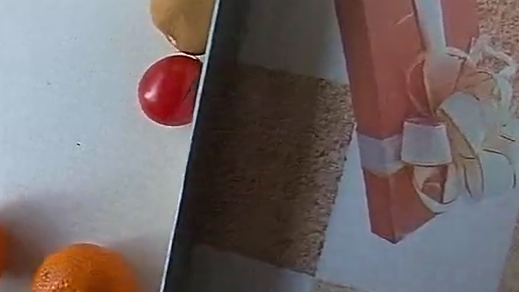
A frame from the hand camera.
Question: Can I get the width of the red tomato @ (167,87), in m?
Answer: Looks like 0.019 m.

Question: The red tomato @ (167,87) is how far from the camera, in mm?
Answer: 168 mm from the camera.

